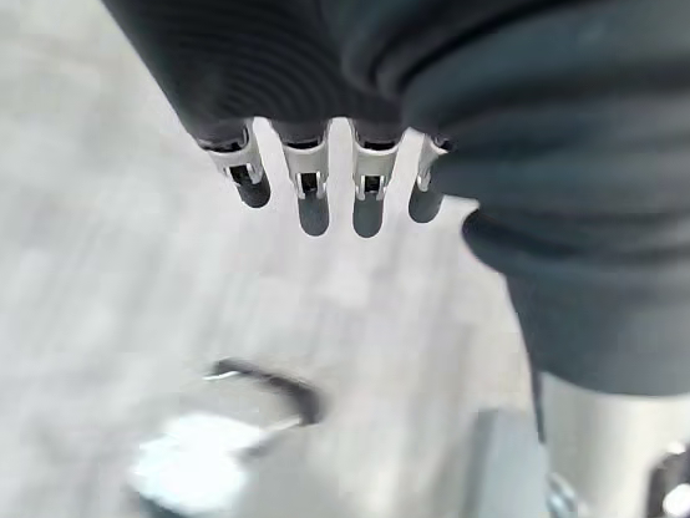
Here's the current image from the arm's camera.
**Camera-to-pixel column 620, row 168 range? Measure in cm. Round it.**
It's about 5 cm away.

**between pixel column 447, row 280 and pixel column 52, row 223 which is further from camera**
Pixel column 447, row 280, I'd say.

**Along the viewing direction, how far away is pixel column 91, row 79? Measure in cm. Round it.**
Approximately 52 cm.

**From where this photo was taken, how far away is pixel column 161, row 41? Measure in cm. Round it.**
7 cm or so.

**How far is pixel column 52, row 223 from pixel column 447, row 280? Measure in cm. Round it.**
They're about 59 cm apart.

